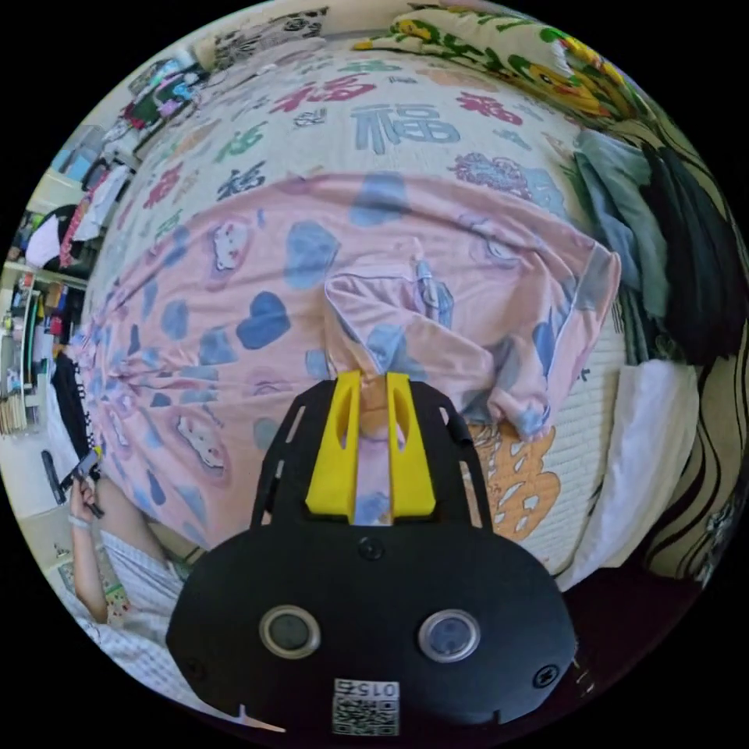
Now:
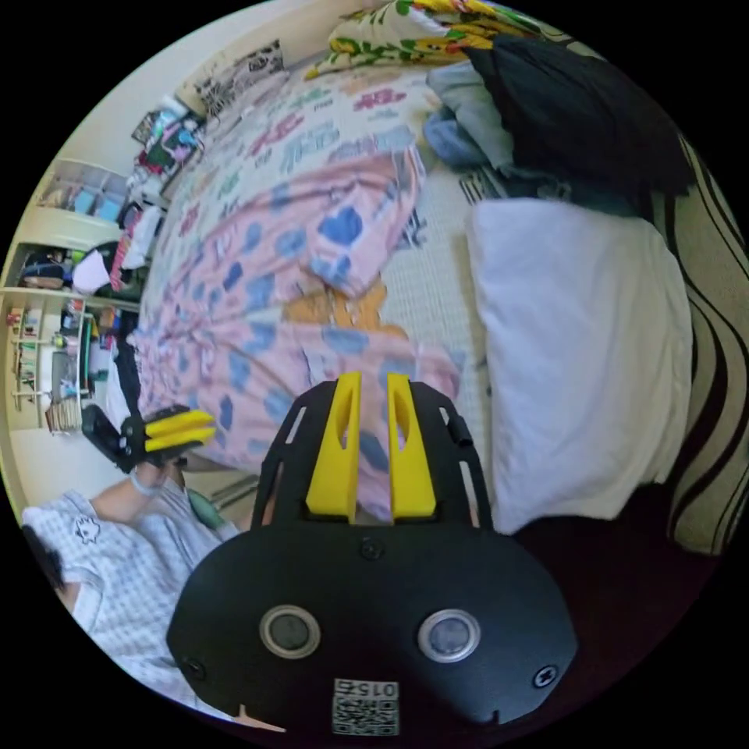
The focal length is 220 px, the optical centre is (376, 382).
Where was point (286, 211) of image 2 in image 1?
[396, 228]
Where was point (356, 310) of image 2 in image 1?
[521, 452]
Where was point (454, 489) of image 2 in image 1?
on the gripper
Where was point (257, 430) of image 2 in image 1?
hidden
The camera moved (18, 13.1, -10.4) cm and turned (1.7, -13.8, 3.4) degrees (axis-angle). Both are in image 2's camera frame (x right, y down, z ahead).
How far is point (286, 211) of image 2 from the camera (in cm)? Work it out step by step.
Same point in image 1: (396, 228)
Lens distortion: too large to triangulate
Depth ~ 25.5 cm
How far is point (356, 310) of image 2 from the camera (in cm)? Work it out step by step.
Same point in image 1: (521, 452)
Lens distortion: too large to triangulate
Depth ~ 22.5 cm
